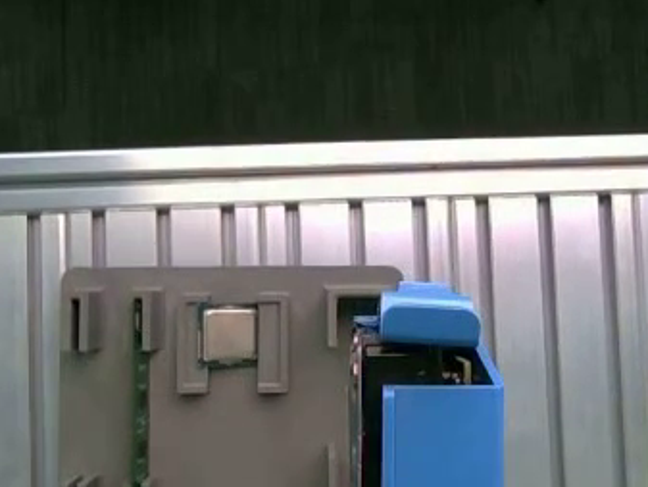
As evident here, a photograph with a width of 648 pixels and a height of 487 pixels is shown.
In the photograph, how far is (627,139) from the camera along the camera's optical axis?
18.74 inches

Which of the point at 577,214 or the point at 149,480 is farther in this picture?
the point at 577,214

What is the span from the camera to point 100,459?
0.453 metres

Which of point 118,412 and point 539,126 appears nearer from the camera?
point 118,412

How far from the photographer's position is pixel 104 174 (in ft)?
1.565

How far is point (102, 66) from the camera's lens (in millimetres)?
1311

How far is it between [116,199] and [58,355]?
10.0 cm

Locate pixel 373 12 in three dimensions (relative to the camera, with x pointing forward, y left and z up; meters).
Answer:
(1.317, -0.087, 0.399)

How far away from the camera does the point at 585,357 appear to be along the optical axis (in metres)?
0.466

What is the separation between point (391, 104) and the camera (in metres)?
1.305

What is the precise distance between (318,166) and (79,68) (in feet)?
3.160

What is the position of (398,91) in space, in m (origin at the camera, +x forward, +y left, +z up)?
(1.307, -0.130, 0.261)

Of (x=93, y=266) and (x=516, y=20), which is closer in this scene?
(x=93, y=266)

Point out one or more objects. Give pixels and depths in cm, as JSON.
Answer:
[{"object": "grey fixture block", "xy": [229, 439], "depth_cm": 45.5}, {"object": "disk", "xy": [439, 449], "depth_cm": 12.4}]

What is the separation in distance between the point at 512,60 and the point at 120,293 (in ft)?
3.367

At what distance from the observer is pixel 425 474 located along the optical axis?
0.124m

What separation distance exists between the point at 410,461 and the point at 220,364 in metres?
0.341

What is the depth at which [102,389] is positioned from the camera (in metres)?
0.457
